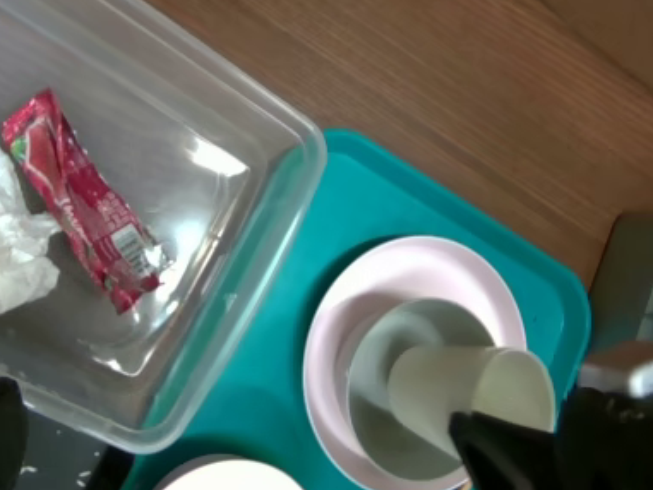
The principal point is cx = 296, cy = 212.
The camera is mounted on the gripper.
### Camera-frame coordinates of the red wrapper (x forward, y right, z down), in cm?
[34.1, -11.0, 2.1]

### With axes x forward, y right, z down, give the vector in cm that goes from the camera to the cup.
[32.5, 9.6, 9.8]

